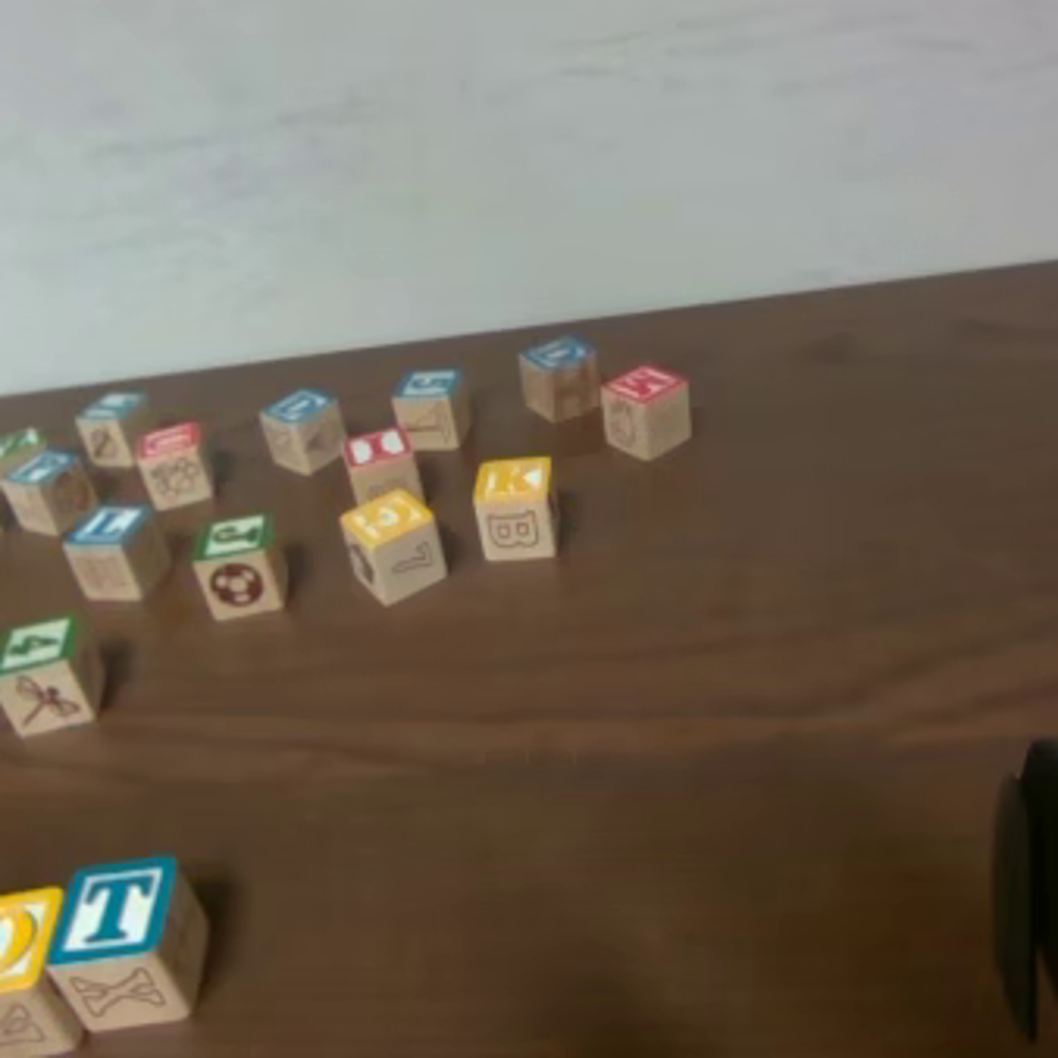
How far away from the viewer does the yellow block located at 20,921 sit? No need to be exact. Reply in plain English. Roughly 269 millimetres from the viewpoint.
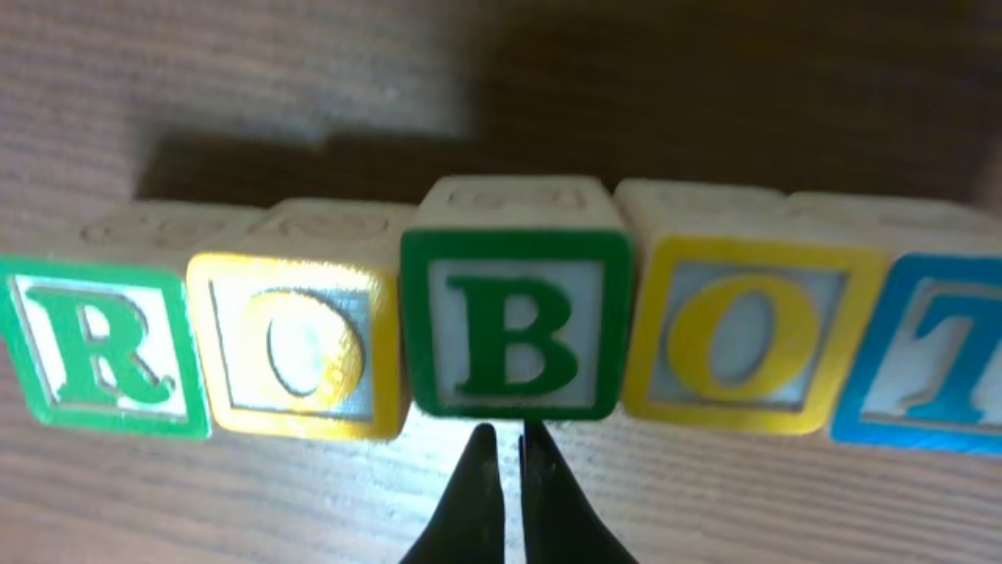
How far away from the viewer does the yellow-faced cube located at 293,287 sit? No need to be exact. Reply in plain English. Roughly 69 millimetres from the viewpoint.
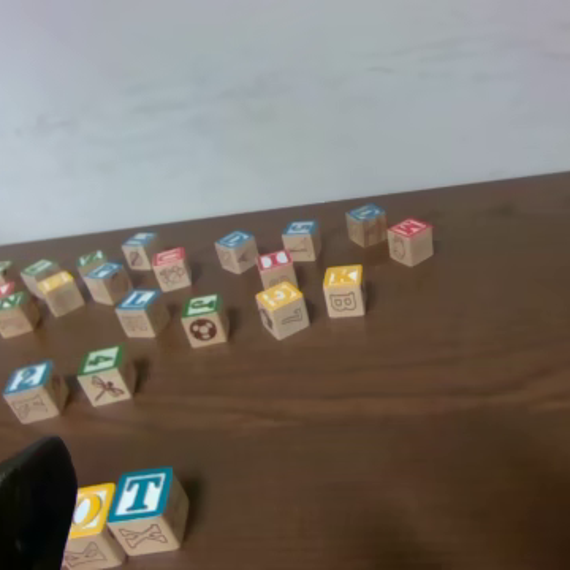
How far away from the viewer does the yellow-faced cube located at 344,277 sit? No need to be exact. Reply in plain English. Roughly 413 millimetres from the viewpoint.
